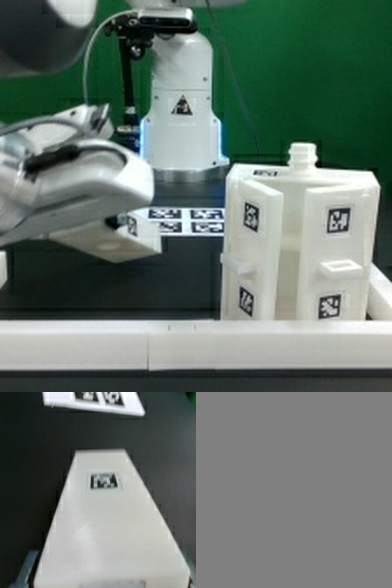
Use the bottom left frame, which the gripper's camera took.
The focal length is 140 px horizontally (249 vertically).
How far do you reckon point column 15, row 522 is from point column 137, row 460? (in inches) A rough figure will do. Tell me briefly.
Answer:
Close to 7 in.
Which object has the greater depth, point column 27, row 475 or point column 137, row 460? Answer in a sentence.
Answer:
I think point column 137, row 460.
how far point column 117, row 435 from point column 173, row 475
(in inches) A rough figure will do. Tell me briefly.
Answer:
Looks like 5 in.
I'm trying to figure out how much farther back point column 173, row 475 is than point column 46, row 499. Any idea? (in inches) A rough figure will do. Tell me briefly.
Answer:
Just about 4 in.
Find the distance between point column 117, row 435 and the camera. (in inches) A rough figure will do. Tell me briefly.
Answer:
Depth: 10 in.
